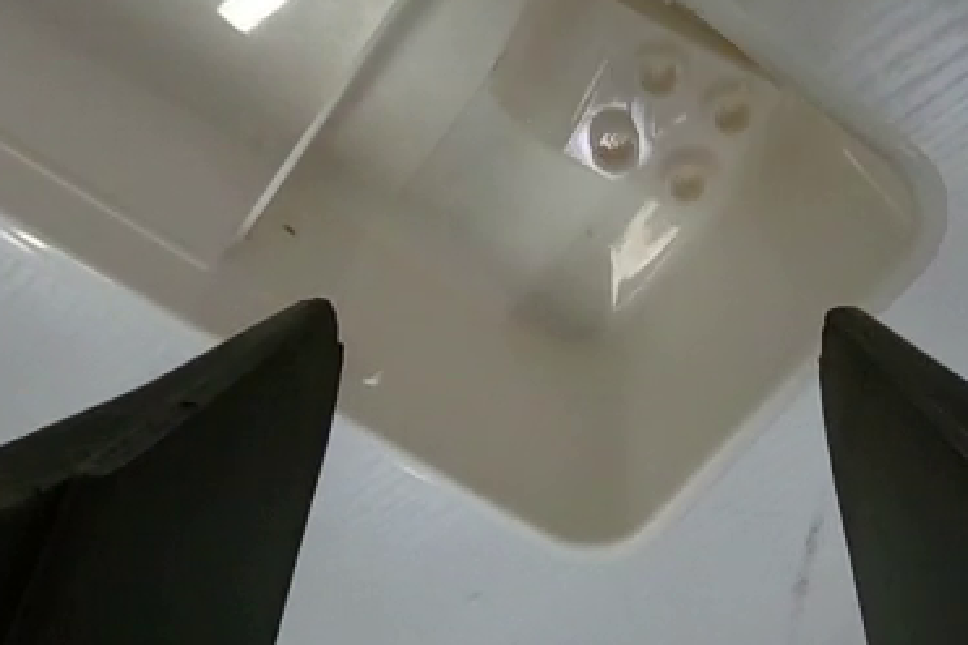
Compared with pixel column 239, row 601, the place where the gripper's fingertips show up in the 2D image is higher.
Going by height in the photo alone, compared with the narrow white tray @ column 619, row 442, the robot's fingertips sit higher.
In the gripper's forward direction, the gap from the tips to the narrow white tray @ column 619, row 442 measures 13 millimeters.
